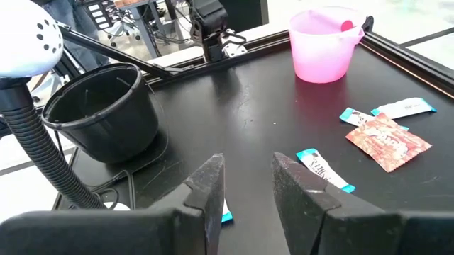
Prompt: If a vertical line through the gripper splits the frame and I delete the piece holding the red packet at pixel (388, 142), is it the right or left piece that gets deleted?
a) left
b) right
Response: b

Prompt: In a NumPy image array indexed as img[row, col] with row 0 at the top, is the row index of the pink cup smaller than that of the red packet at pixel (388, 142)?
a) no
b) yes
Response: b

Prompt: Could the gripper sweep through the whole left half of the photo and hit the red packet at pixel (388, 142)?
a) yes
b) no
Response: b

